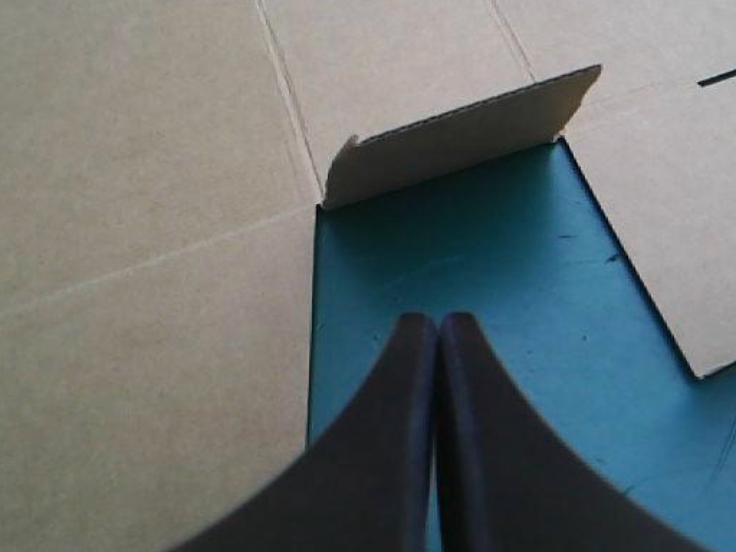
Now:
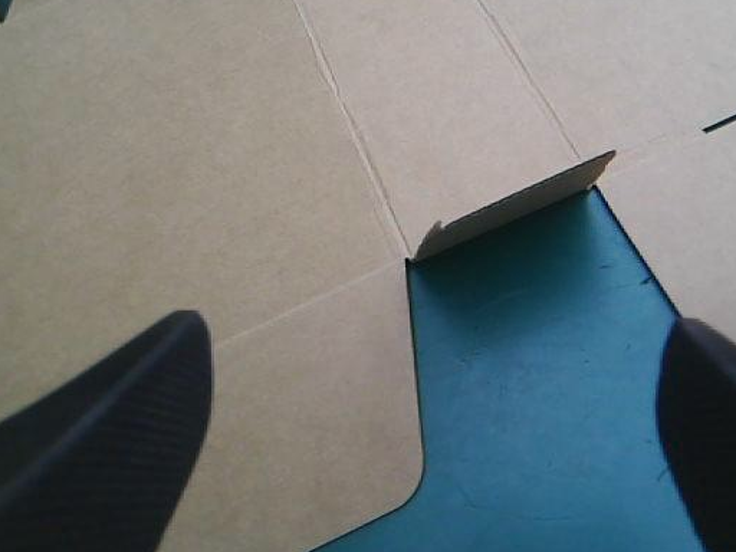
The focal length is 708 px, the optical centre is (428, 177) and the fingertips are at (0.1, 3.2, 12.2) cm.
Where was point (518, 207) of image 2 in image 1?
[464, 143]
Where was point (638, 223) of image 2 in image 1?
[611, 187]
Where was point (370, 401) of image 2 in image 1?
[245, 382]
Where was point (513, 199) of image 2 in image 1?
[456, 117]
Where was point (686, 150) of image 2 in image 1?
[675, 104]
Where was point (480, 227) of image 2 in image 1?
[414, 169]
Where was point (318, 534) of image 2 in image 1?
out of view
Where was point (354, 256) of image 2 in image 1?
[252, 197]
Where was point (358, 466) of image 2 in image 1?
[219, 465]
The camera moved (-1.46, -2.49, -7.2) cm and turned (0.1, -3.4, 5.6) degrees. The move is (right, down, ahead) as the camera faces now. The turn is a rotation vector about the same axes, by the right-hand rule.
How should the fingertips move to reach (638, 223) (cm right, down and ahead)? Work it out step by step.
Match in image 1: (611, 187)
Lens distortion: small
With the camera's turn undone = (611, 187) rotated by (-0.1, 3.4, -5.6) degrees = (657, 168)
Shift in y = 168 - 223 = -55 px
Pixels from centre = 168 - 177 = -9 px
Depth = (focal length · move down - pixels from centre · move ahead) / shift = (708 · (-2.49) - (-9) · (-7.2)) / (-55) = (-1762.92 - 64.8) / (-55) = -1827.72 / (-55) = 33.2 cm
Right of the camera = (x - centre x) · depth / focal length = (638 - 428) · 33.2 / 708 = 9.8 cm
Down from the camera = (y - centre y) · depth / focal length = (223 - 177) · 33.2 / 708 = 2.2 cm
Offset = (right, down, depth) - fingertips = (9.8, 2.2, 33.2) - (0.1, 3.2, 12.2) = (9.7, -1.0, 21.0) cm
Is that point where the fingertips would close? no
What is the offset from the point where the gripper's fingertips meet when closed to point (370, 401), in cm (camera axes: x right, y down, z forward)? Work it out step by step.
Match in image 1: (245, 382)
Lens distortion: small
With the camera's turn undone = (245, 382) rotated by (-0.1, 3.4, -5.6) degrees = (310, 395)
Shift in x = 310 - 370 = -60 px
Pixels from centre = 310 - 428 = -118 px
Depth = (focal length · move right - pixels from centre · move ahead) / shift = (708 · (-1.46) - (-118) · (-7.2)) / (-60) = (-1033.68 - 849.6) / (-60) = -1883.28 / (-60) = 31.4 cm
Right of the camera = (x - centre x) · depth / focal length = (370 - 428) · 31.4 / 708 = -2.6 cm
Down from the camera = (y - centre y) · depth / focal length = (401 - 177) · 31.4 / 708 = 9.9 cm
Offset = (right, down, depth) - fingertips = (-2.6, 9.9, 31.4) - (0.1, 3.2, 12.2) = (-2.7, 6.7, 19.2) cm
Is that point where the fingertips would close? no
